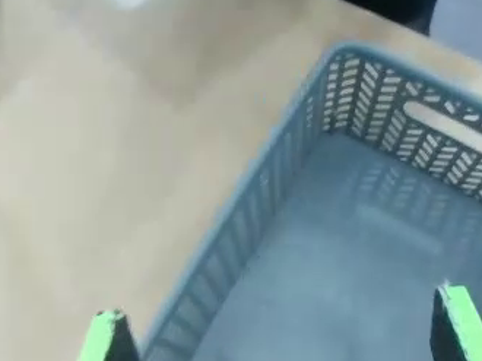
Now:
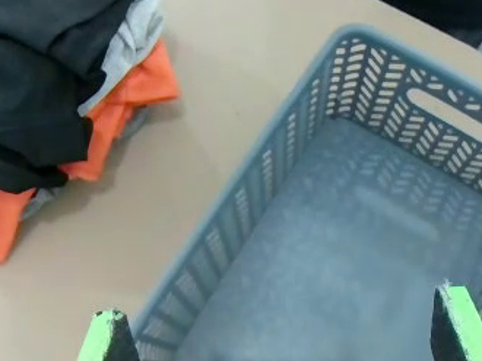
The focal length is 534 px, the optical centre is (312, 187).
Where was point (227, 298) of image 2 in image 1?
[230, 321]
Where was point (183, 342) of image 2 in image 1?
out of view
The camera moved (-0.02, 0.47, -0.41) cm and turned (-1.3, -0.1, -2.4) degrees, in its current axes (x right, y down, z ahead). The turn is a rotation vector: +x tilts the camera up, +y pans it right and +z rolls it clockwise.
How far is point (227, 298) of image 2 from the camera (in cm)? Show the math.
Match in image 1: (230, 321)
Lens distortion: small
Corrected for the turn = (230, 321) rotated by (1.3, 0.1, 2.4) degrees = (226, 305)
Disparity in y = 305 - 298 = 7 px, too small to triangulate
Estimated depth ≈ 42.9 cm
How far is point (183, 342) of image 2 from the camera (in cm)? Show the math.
Match in image 1: out of view, so can't triangulate
Estimated depth ≈ 41.2 cm
